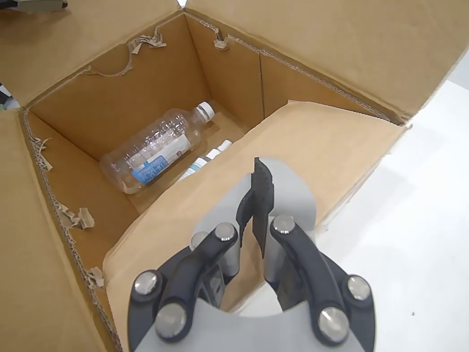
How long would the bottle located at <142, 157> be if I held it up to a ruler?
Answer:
It comes to about 7.2 inches.
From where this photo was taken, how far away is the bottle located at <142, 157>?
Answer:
The camera is 11.9 inches from the bottle located at <142, 157>.
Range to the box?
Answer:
Somewhere near 6.4 inches.
